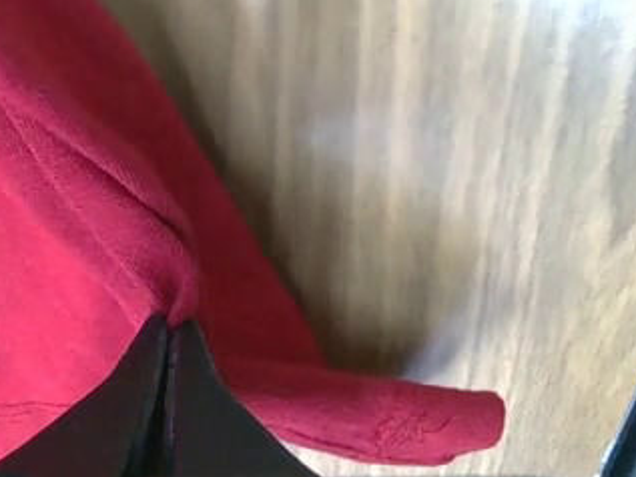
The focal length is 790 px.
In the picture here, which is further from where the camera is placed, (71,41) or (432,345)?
(432,345)

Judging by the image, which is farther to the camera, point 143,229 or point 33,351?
point 33,351

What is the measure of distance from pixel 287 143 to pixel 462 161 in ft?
0.12

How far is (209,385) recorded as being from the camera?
0.10 m

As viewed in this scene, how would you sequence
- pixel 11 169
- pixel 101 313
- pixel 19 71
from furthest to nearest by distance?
pixel 101 313 > pixel 11 169 > pixel 19 71

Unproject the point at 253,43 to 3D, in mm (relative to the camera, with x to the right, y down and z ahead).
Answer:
(-13, -40, 161)

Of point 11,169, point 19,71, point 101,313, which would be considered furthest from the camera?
point 101,313

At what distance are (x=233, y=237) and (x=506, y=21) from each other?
7.3cm

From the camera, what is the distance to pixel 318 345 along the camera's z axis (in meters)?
0.21

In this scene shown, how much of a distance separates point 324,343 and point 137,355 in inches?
3.95

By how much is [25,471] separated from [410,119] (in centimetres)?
11.7

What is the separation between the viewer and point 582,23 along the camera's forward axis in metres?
0.15

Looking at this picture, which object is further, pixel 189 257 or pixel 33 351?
pixel 33 351

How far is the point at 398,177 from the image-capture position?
7.01 inches

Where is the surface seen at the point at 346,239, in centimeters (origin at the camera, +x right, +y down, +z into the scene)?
(0.6, 0.0, 19.0)

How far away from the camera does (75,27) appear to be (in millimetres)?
154

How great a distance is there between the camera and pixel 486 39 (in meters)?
0.16

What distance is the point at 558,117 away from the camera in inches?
6.52

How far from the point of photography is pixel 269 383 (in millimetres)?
182

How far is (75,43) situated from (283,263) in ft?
0.24

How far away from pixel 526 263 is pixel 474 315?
0.02 meters

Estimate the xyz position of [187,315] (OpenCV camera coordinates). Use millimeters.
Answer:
(-26, 15, 156)

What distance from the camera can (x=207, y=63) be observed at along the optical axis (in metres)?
0.17
